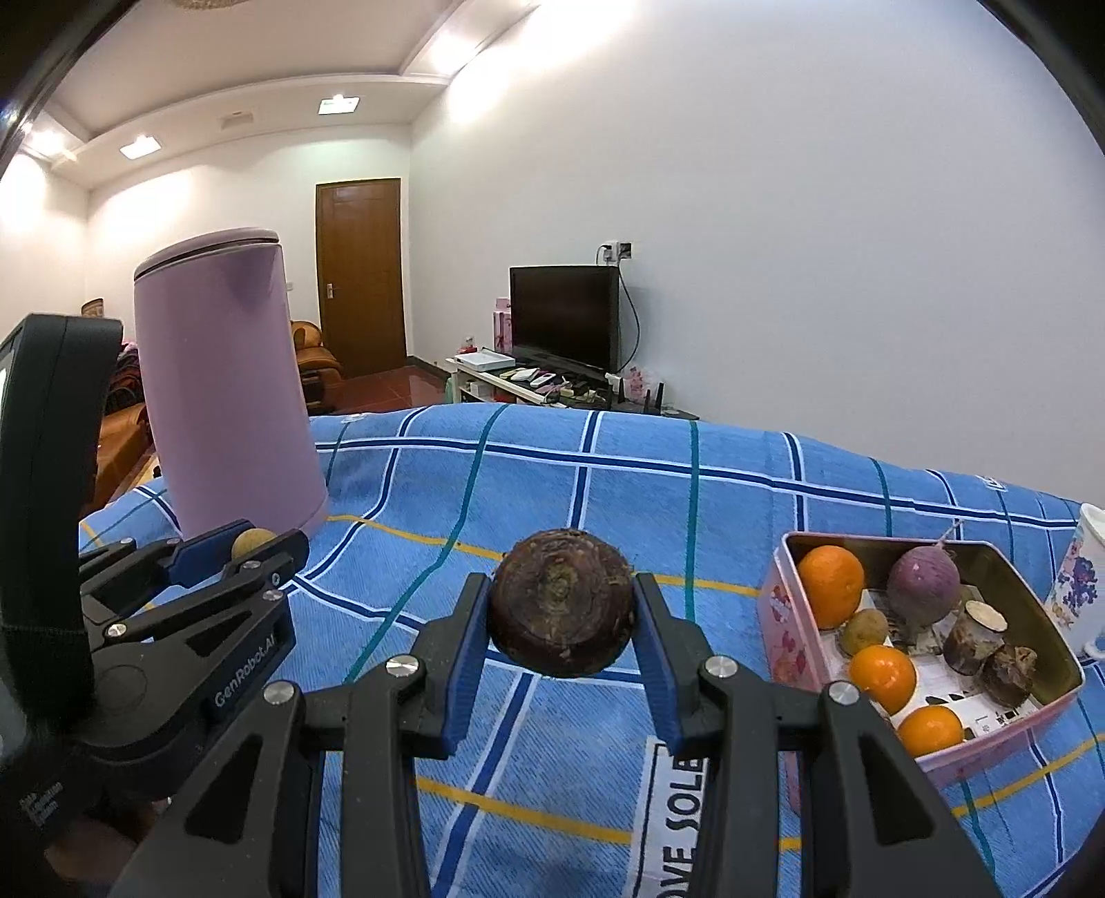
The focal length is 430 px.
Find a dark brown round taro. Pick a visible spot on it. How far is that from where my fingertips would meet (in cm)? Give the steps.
Where the fingertips would meet: pixel (560, 593), depth ≈ 12.9 cm
Dark brown round taro: pixel (561, 612), depth ≈ 10.2 cm
Ahead = object depth − fingertip depth = 10.2 − 12.9 = -2.7 cm
Right of the fingertips ≈ 0.0 cm
Down from the fingertips ≈ -0.3 cm
Straight-line distance = √(ahead² + right² + down²) = √((-2.7)² + 0.0² + (-0.3)²) = 2.7 cm
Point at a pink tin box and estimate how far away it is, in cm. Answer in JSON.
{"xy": [781, 608], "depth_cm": 18.5}
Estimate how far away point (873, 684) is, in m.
0.134
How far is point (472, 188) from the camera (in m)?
2.452
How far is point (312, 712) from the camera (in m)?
0.062
